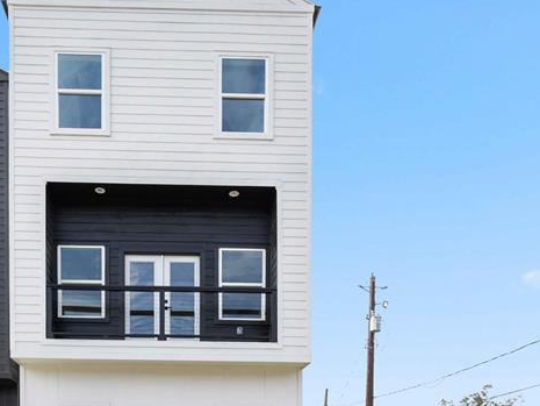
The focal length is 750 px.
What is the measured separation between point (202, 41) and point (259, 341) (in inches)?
239

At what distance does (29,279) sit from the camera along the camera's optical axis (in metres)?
13.8

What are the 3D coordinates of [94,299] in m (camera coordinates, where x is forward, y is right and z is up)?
(15.05, -3.60, -1.98)

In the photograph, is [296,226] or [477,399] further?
[477,399]

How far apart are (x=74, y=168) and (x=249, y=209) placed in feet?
12.5

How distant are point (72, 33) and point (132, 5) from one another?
52.1 inches

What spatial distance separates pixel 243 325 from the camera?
1540 cm

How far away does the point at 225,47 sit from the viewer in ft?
49.6

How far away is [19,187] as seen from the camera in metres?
14.0

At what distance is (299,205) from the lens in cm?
1480

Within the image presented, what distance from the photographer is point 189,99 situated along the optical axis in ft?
48.6

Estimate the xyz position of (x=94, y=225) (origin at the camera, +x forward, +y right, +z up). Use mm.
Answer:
(15392, -3669, -458)

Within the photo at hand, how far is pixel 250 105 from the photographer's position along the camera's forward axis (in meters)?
15.1

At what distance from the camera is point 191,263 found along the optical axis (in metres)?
15.7

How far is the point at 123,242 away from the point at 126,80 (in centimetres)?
333

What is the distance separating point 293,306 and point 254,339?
145 centimetres

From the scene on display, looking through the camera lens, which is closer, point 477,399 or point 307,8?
point 307,8

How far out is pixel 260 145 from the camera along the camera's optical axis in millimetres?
14889

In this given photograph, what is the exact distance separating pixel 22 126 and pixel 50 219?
6.44 feet

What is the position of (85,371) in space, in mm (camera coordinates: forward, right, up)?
(14096, -3559, -3251)
